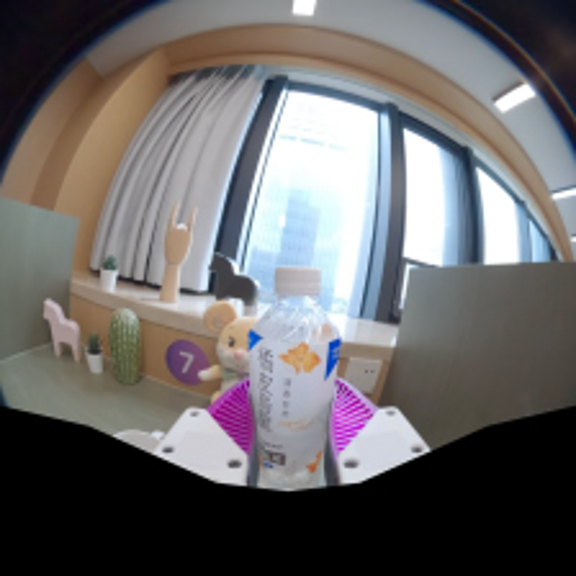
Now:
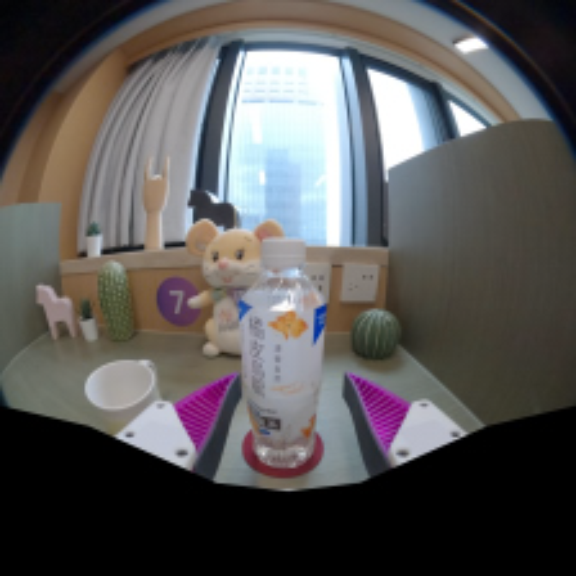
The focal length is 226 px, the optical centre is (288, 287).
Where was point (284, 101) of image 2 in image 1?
[317, 156]
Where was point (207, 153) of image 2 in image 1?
[234, 200]
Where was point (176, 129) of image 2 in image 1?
[207, 170]
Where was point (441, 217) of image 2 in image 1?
[448, 337]
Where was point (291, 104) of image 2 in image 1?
[324, 160]
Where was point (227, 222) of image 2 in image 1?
[245, 296]
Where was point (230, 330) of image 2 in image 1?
hidden
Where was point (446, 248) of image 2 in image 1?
[445, 367]
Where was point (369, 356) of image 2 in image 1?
hidden
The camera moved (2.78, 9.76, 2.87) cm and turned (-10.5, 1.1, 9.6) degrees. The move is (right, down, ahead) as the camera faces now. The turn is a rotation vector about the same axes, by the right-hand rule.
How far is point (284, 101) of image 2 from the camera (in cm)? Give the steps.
Match in image 1: (317, 156)
Lens distortion: too large to triangulate
Estimated depth ≈ 93.8 cm
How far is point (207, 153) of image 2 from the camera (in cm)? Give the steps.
Match in image 1: (234, 200)
Lens distortion: too large to triangulate
Estimated depth ≈ 86.1 cm
